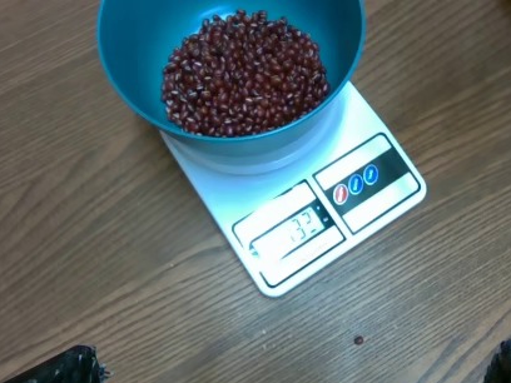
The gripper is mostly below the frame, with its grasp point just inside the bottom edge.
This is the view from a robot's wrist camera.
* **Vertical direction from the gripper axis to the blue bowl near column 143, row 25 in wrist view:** Up.
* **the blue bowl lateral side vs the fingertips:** Left.
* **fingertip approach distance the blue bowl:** 24 cm.
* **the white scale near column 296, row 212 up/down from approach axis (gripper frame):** Down by 5 cm.
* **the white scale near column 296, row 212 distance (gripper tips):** 22 cm.
